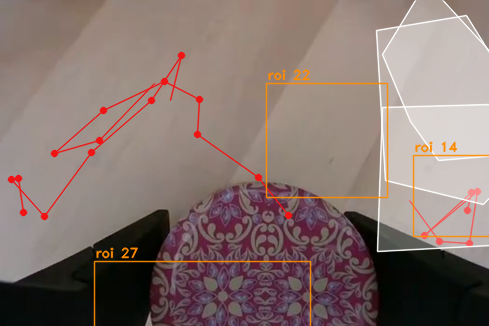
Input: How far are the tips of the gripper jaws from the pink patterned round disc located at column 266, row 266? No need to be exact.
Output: 3 centimetres
